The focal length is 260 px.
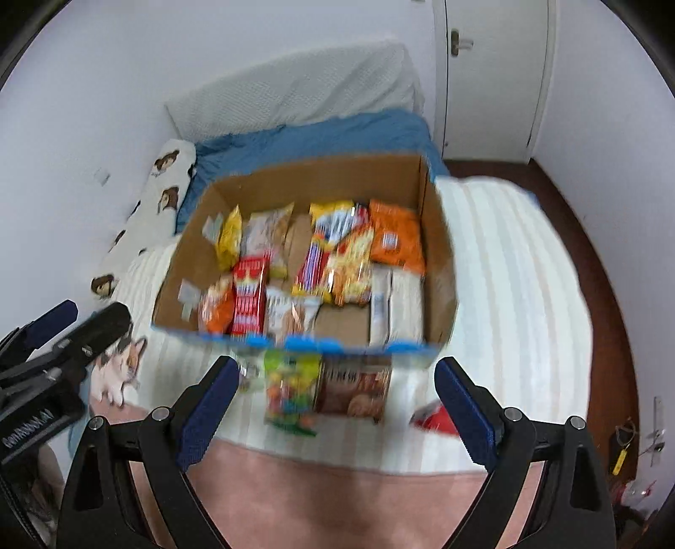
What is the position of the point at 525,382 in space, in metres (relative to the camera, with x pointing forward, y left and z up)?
(0.230, -0.224, -0.112)

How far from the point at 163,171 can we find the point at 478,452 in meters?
1.58

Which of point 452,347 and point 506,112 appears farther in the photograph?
point 506,112

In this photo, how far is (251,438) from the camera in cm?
28.2

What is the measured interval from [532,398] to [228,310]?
40.3cm

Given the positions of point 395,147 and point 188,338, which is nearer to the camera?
point 188,338

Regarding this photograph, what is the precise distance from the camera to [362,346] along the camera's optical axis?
12.11 inches

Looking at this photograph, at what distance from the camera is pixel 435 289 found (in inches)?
10.42

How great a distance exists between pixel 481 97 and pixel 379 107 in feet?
2.50

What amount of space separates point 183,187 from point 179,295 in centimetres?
110.5

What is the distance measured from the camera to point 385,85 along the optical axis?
1.16 meters

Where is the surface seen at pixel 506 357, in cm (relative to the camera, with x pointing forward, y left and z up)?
(25.2, -20.3, -8.3)

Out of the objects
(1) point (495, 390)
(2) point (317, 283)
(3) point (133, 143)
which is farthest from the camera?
(3) point (133, 143)

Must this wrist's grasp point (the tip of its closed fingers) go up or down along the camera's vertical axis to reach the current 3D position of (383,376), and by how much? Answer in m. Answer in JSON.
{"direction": "down", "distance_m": 0.068}

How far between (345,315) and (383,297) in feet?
0.20

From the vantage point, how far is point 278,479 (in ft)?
0.84

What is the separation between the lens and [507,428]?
60mm

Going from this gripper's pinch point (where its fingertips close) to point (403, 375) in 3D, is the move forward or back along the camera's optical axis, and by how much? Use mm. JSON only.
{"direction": "forward", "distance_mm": 155}

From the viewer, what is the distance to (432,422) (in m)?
0.24

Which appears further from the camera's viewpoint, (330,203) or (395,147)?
(395,147)

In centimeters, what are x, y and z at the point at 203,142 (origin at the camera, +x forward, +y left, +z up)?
(135.9, 86.0, 95.2)

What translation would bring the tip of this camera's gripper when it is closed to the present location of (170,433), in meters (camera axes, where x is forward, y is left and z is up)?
(-0.070, 0.052, -0.009)

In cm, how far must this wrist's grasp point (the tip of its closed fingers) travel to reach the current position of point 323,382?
18.9

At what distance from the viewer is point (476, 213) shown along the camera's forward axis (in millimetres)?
353

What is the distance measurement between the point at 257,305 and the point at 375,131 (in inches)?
46.50

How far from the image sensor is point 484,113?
4.276 ft

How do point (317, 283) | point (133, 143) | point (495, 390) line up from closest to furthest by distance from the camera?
point (495, 390)
point (317, 283)
point (133, 143)
